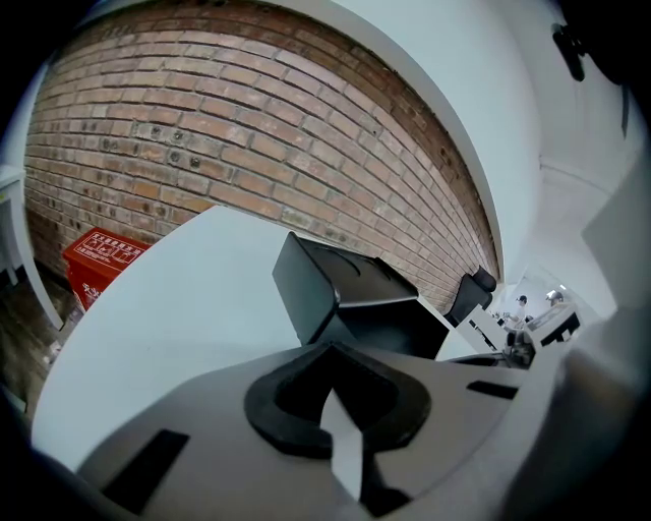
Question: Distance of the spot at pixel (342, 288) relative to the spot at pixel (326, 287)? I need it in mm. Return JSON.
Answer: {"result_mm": 30}

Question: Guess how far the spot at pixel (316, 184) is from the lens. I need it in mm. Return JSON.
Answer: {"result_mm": 468}

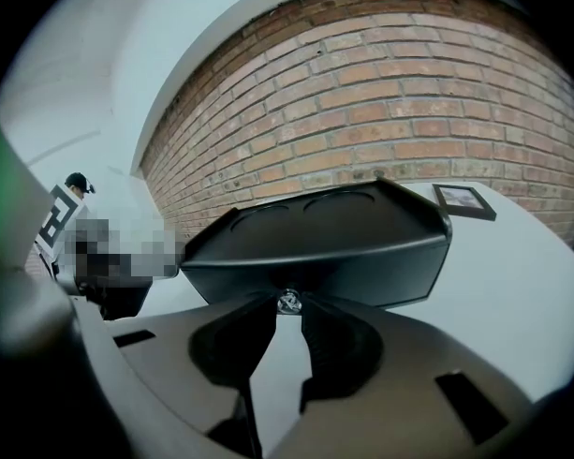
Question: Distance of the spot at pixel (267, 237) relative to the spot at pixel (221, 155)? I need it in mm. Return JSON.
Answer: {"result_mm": 616}

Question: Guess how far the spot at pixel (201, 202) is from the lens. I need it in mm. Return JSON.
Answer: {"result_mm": 809}

